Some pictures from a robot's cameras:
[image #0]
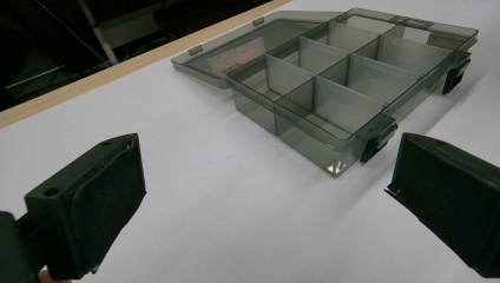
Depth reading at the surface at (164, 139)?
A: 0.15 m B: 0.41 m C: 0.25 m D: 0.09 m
C: 0.25 m
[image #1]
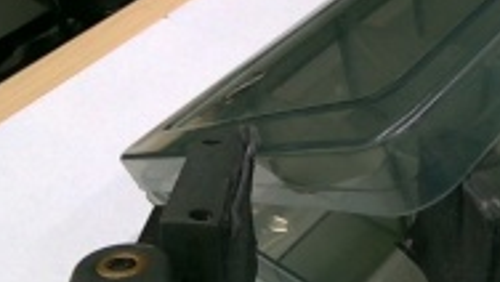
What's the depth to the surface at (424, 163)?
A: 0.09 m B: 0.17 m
A: 0.09 m
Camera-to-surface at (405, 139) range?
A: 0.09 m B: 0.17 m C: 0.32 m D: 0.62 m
A: 0.09 m
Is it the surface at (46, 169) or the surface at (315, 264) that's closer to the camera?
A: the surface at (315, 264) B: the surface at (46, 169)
A: the surface at (315, 264)
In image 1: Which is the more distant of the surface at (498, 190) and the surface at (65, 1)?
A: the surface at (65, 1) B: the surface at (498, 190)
A: the surface at (65, 1)
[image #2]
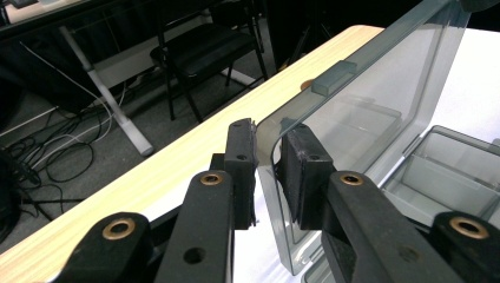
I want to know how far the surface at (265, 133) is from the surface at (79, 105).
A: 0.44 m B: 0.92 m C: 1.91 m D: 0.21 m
C: 1.91 m
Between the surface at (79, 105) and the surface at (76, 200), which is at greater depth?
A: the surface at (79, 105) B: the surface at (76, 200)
A: the surface at (79, 105)
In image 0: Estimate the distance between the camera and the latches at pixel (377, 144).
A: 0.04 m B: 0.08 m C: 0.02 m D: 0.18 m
D: 0.18 m
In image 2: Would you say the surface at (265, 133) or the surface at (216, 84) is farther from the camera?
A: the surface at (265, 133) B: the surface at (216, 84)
B: the surface at (216, 84)
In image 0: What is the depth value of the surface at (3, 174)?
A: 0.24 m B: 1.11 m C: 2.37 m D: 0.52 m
A: 0.24 m
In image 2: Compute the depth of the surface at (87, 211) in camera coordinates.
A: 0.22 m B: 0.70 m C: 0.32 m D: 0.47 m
C: 0.32 m
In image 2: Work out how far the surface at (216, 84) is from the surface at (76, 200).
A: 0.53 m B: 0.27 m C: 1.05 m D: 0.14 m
C: 1.05 m
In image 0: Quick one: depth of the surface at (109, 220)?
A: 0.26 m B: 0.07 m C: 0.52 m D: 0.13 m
B: 0.07 m
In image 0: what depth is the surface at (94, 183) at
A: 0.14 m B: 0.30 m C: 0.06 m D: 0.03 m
C: 0.06 m
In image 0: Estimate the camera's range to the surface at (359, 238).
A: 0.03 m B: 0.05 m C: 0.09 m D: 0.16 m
D: 0.16 m
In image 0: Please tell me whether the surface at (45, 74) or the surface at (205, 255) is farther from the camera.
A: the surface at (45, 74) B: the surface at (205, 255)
A: the surface at (45, 74)
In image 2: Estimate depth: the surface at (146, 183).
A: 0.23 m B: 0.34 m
B: 0.34 m
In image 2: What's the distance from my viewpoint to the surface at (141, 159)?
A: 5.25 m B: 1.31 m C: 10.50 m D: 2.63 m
B: 1.31 m
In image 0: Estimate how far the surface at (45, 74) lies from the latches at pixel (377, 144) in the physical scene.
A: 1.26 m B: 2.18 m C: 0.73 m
B: 2.18 m
